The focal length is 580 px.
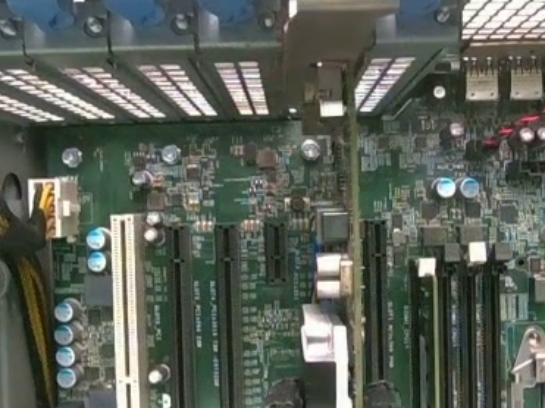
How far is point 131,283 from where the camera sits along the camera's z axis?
0.238 m

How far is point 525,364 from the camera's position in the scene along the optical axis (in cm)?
23.9

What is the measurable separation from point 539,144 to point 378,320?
101mm

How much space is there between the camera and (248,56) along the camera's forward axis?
0.484 feet

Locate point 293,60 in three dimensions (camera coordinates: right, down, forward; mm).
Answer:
(5, -35, 141)

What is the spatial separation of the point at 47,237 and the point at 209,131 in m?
0.077

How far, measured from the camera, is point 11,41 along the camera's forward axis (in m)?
0.139

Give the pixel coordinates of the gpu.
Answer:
(329, 341)

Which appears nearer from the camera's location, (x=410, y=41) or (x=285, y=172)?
(x=410, y=41)

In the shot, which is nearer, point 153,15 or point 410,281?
point 153,15

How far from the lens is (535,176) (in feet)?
0.794

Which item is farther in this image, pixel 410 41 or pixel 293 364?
pixel 293 364

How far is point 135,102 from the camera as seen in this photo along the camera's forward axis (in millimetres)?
204

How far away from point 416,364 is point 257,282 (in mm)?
76

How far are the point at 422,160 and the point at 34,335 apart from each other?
6.93 inches

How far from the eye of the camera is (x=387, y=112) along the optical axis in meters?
0.237

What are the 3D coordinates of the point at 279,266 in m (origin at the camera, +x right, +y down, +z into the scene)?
(0.003, 0.026, 0.244)

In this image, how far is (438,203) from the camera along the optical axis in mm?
243
